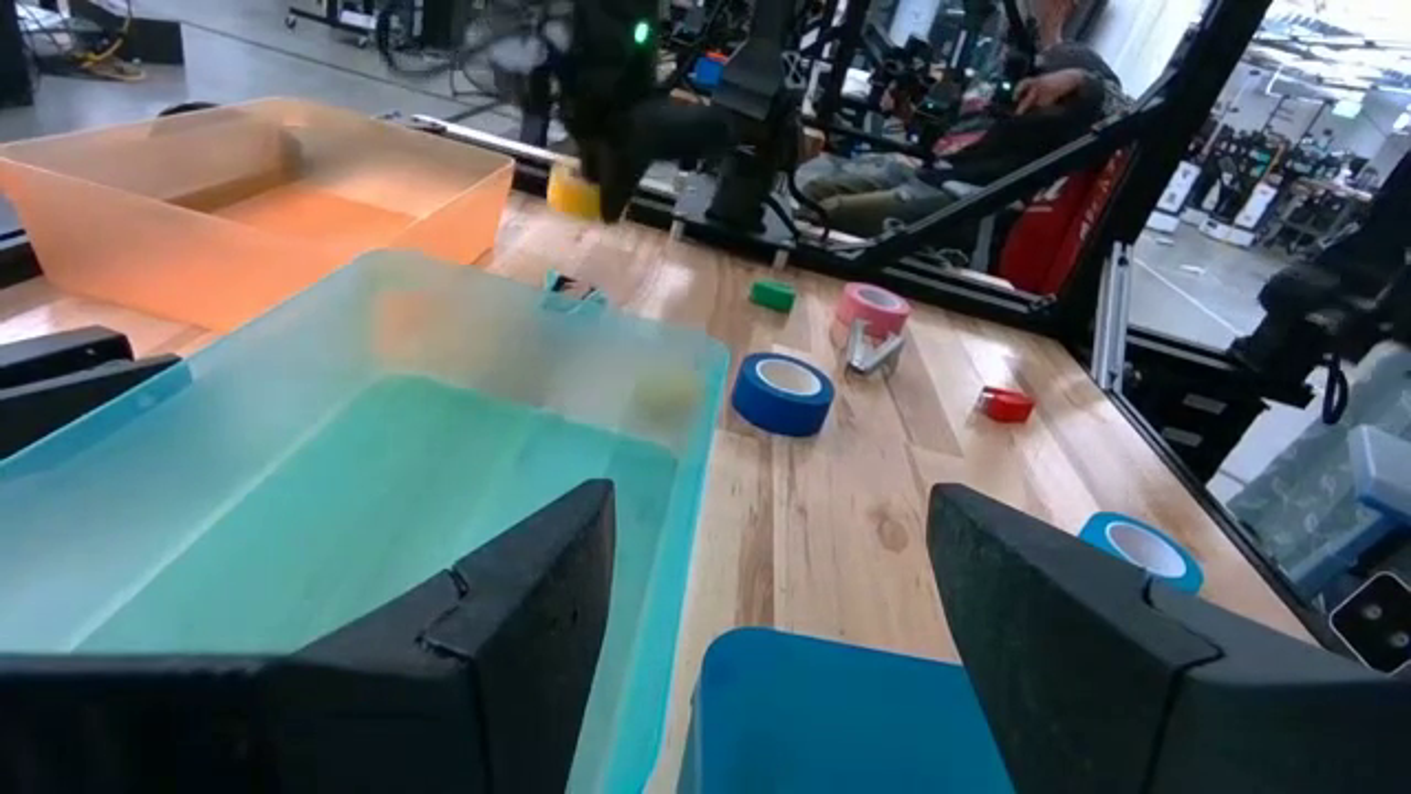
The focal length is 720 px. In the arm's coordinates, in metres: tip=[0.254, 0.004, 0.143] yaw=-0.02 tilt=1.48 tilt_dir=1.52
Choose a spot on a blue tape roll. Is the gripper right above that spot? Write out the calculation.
Blue tape roll: pixel (781, 398)
Where the gripper would land: below the image
Error right in the image ≈ 0.056 m
Error up in the image ≈ 0.278 m
Image right, in the arm's axes = (cos(yaw), sin(yaw)) = (cos(-0.02), sin(-0.02)) = (1.000, -0.020)
Image up, in the arm's axes = (-sin(yaw), cos(yaw)) = (0.020, 1.000)
Move = error right × image right + error up × image up = 0.056 × (1.000, -0.020) + 0.278 × (0.020, 1.000) = (0.062, 0.277) m
Goal = tip + move = (0.254, 0.004) + (0.062, 0.277) = (0.316, 0.281) m
Length of the move = √(0.062² + 0.277²) = 0.284 m
Lined up (within 0.02 m)? 0.284 ≥ 0.02, so no
